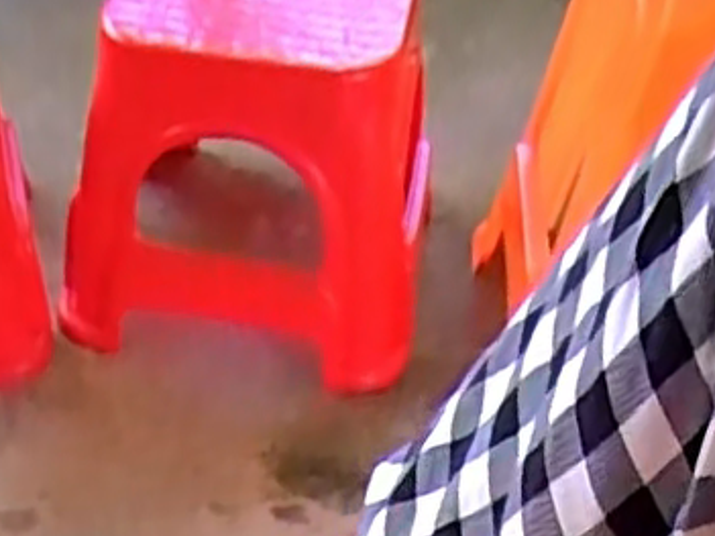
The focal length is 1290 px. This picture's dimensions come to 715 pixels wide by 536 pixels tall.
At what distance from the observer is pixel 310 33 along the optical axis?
1132 mm

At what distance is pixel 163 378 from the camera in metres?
1.188

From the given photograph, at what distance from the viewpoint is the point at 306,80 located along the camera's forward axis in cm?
111.4

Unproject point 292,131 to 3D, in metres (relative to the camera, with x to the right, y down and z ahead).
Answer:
(-0.058, -0.121, 1.149)

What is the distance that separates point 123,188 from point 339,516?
0.342 metres

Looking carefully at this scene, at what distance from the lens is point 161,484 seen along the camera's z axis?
1090 mm

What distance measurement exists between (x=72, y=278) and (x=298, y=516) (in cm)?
30.4

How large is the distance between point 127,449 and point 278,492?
0.141 meters

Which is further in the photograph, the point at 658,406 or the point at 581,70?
the point at 581,70

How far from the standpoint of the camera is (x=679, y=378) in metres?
0.231

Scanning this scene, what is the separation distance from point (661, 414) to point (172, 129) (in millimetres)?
916

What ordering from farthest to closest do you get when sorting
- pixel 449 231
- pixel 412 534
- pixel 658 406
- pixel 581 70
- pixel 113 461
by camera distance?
pixel 449 231 → pixel 581 70 → pixel 113 461 → pixel 412 534 → pixel 658 406

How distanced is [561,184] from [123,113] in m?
0.483

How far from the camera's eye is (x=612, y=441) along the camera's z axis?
0.240 meters

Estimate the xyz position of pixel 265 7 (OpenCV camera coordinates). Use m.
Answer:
(-0.082, -0.230, 1.155)

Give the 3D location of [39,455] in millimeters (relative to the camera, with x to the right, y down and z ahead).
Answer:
(-279, 164, 1106)

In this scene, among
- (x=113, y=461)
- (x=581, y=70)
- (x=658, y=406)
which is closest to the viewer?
(x=658, y=406)

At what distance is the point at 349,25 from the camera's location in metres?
1.142

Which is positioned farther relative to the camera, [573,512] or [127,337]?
[127,337]

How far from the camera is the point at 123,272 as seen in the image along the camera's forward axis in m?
1.150

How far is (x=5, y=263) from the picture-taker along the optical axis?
113.4 cm

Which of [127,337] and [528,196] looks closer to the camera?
[127,337]

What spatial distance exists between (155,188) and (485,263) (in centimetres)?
37.0
